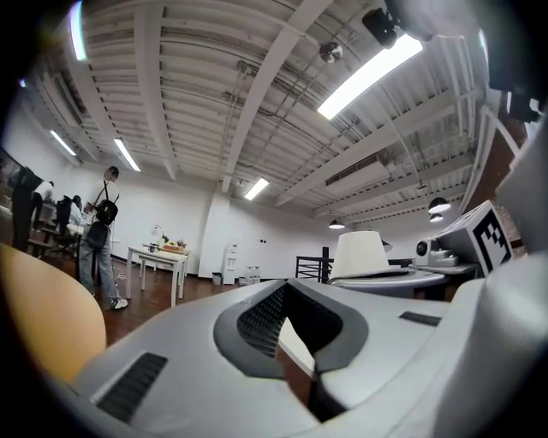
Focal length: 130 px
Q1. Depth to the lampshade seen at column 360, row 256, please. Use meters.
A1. 0.324 meters.

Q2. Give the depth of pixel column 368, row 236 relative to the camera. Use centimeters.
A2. 34.1 centimeters.

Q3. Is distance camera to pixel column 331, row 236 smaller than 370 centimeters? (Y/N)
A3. N.

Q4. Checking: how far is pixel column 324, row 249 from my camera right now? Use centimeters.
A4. 358.5 centimeters.

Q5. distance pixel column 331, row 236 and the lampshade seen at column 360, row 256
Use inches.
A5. 222.6 inches.

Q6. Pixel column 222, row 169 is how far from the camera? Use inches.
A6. 116.2 inches.

